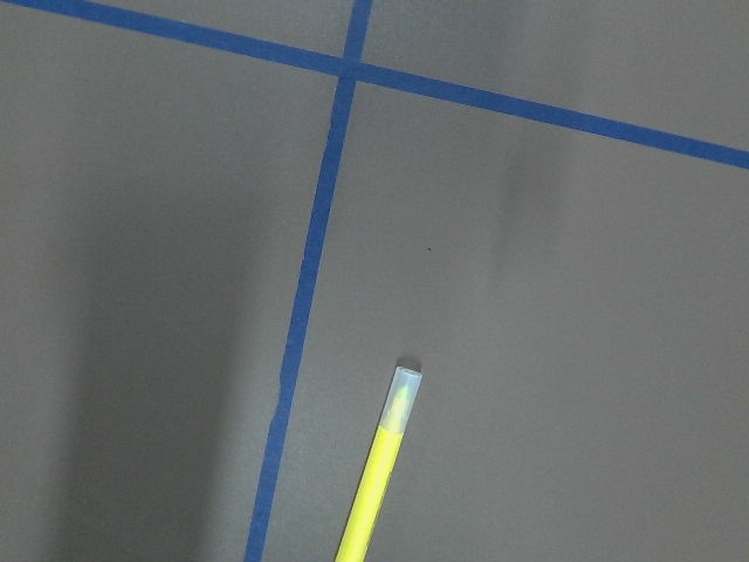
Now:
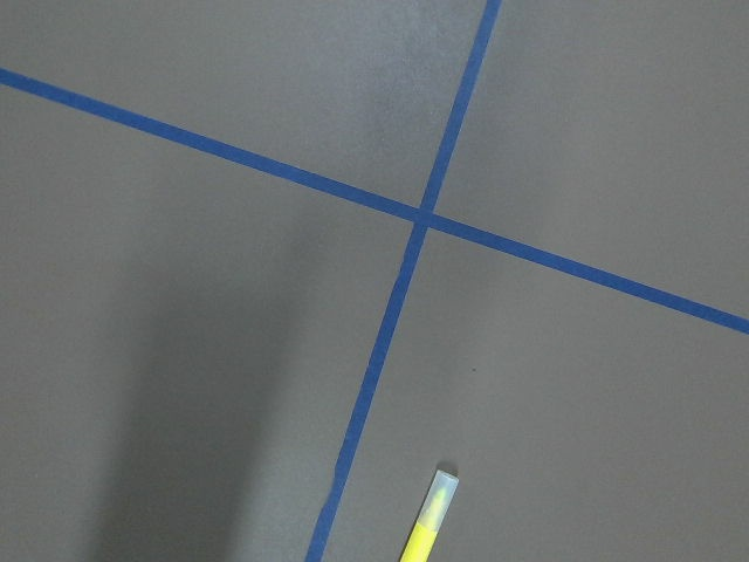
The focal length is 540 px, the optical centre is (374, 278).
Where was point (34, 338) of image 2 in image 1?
out of view
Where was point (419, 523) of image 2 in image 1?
[381, 427]
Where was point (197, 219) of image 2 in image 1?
[69, 104]
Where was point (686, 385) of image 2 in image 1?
[684, 240]
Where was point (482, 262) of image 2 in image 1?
[428, 118]
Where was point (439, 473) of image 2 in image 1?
[399, 370]
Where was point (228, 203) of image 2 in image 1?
[105, 78]
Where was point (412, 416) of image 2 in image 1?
[362, 310]
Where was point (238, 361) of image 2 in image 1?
[148, 269]
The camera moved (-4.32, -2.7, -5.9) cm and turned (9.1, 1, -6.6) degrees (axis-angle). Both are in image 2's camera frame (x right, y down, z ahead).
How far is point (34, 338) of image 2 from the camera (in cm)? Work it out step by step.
Match in image 1: out of view, so can't triangulate
Depth ≈ 34.9 cm
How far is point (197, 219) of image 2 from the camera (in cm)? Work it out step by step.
Match in image 1: (69, 104)
Lens distortion: small
Corrected for the turn = (69, 104) rotated by (-9.1, -1, 6.6) degrees = (86, 161)
Shift in x = 86 - 197 = -111 px
Pixels from centre = 86 - 374 = -288 px
Depth = (focal length × move right - pixels from centre × move ahead) / shift = (540 × (-4.32) - (-288) × (-5.9)) / (-111) = (-2332.8 - 1699.2) / (-111) = -4032 / (-111) = 36.3 cm
